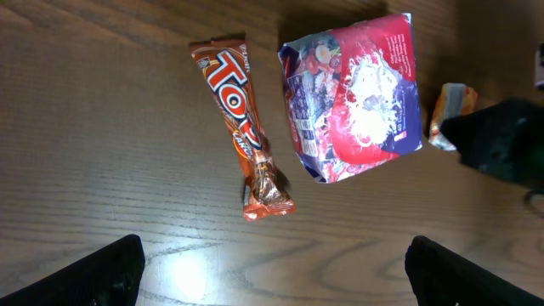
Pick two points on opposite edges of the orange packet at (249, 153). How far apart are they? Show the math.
Actual span ≈ 17.0 cm
Endpoints: (216, 41), (268, 215)
Span in the image = √((268 - 216)² + (215 - 41)²) = 182 px
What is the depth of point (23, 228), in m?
0.232
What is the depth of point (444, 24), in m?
0.324
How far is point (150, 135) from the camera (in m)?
0.250
